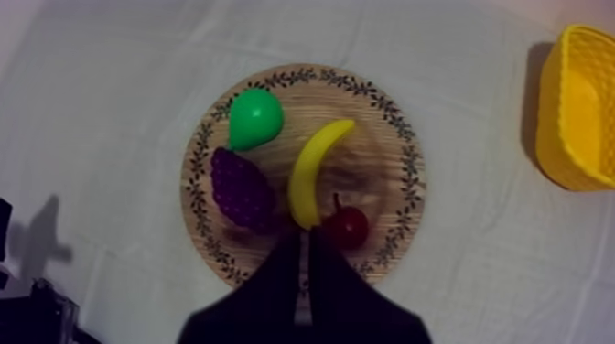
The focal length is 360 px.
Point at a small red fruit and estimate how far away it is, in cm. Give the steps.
Position in the image: (350, 228)
Opposite edges: (329, 216), (365, 240)
Apparent size = √((365 - 329)² + (240 - 216)²) = 43 px
Physical size ≈ 4.9 cm
Distance = focal length · physical size / apparent size = 360 · 4.9 / 43 = 41.0 cm
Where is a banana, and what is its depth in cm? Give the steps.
Position in the image: (312, 169)
Opposite edges: (296, 221), (333, 121)
Apparent size = √((333 - 296)² + (221 - 121)²) = 107 px
Physical size ≈ 12.5 cm
Distance = focal length · physical size / apparent size = 360 · 12.5 / 107 = 42.1 cm
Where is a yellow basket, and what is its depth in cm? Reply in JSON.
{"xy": [576, 110], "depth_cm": 43.6}
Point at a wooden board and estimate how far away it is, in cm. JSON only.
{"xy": [400, 155], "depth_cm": 42.8}
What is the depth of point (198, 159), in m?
0.443
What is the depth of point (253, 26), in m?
0.483
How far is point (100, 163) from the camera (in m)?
0.457
